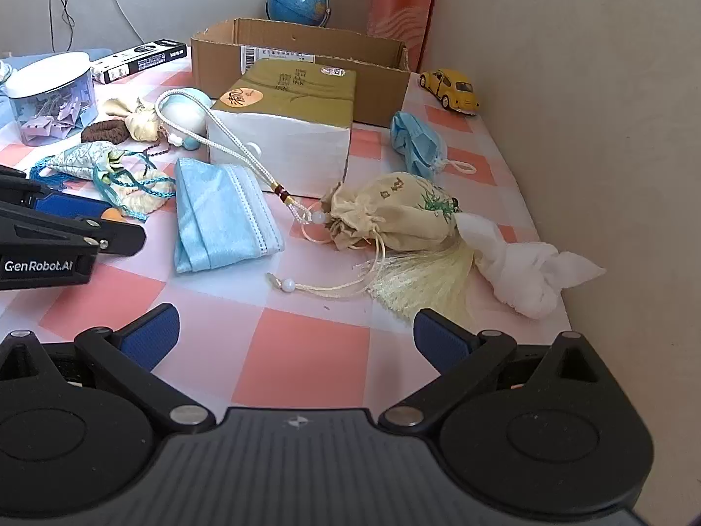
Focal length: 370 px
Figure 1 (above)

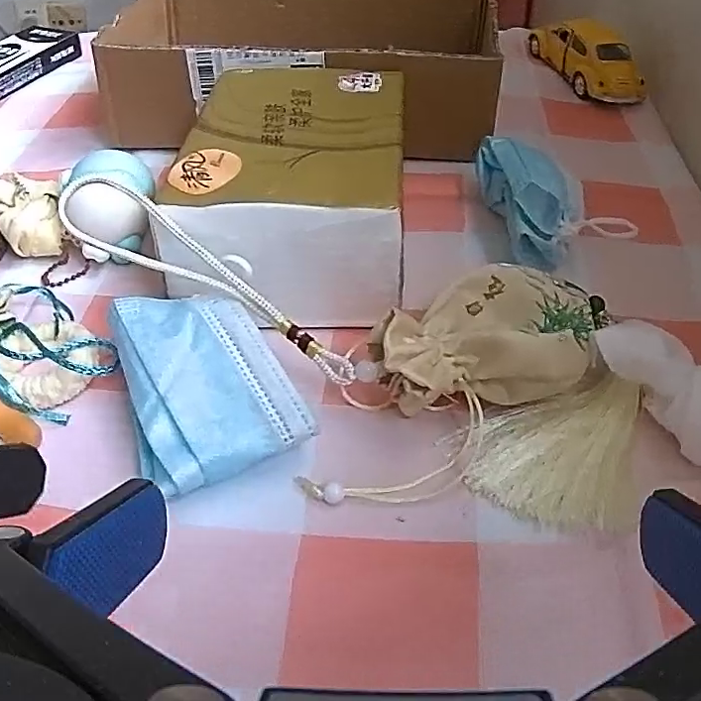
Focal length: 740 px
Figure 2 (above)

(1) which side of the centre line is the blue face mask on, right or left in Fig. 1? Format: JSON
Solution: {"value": "left"}
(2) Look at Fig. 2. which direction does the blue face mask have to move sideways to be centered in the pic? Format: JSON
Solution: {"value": "right"}
